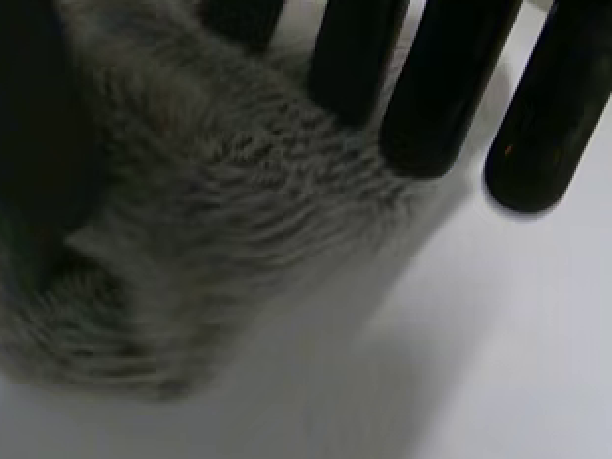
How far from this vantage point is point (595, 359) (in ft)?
0.72

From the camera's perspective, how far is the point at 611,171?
0.37m

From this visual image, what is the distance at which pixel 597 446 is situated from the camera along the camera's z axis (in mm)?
193

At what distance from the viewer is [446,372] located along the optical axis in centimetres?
18.5

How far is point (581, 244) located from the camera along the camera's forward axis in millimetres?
275

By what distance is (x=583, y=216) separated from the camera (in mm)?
300
